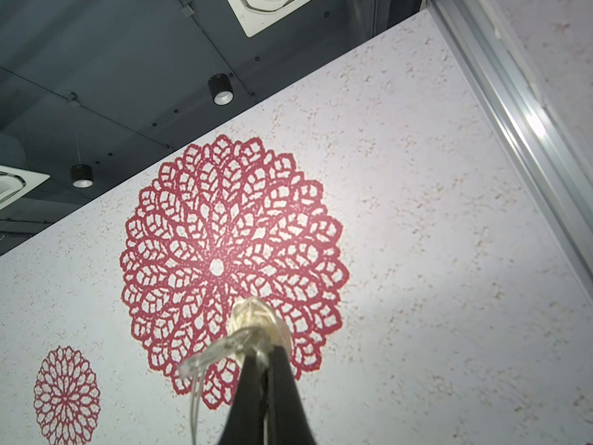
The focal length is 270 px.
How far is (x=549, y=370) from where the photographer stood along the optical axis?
1.037 ft

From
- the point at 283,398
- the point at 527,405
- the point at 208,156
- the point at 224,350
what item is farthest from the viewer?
the point at 208,156

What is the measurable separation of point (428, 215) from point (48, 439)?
732mm

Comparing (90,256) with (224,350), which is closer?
(224,350)

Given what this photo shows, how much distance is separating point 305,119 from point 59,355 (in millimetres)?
594

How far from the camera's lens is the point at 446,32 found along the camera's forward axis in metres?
0.350

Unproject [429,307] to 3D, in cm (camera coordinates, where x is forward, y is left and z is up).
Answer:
(34.2, -15.6, -9.3)

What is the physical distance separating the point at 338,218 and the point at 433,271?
0.125 meters

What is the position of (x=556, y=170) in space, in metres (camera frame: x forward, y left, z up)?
(0.300, -0.261, 0.050)

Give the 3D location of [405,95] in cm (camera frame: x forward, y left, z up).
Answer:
(36.0, -14.0, 15.5)

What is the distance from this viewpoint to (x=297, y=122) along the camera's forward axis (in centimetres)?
38.7

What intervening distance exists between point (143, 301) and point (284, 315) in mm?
246

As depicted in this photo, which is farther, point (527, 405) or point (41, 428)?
point (41, 428)

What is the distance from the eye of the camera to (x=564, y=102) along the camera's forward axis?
279 mm

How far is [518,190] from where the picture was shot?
0.330 meters

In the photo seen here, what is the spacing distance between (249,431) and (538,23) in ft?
1.253

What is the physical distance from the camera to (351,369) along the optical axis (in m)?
0.356

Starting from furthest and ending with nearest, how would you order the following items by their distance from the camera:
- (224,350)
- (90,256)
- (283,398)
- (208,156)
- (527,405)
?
(90,256), (208,156), (527,405), (224,350), (283,398)

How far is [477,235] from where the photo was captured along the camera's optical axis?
33.6cm

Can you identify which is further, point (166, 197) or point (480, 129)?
point (166, 197)

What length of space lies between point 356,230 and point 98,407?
1.688 feet

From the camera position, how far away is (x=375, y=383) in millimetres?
349

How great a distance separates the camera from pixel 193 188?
0.417 meters
